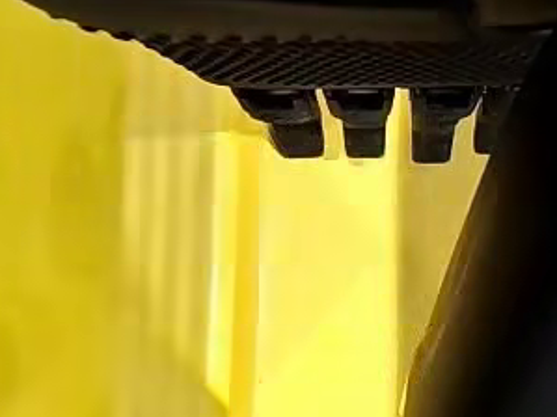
| measured depth of the surface at (187, 25) | 7.2 centimeters. |
| the surface at (446, 367) camera range | 8.0 centimeters. |
| measured distance the surface at (289, 77) to the surface at (265, 80) | 0.6 centimeters. |
